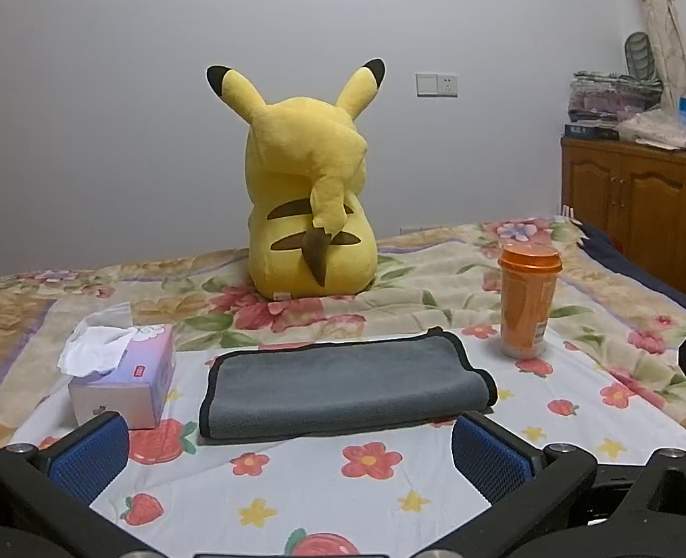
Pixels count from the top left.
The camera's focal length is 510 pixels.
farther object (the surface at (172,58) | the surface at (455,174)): the surface at (455,174)
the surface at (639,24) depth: 1.78 m
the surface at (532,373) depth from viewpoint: 0.58 m
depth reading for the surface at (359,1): 1.72 m
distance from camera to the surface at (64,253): 1.76 m
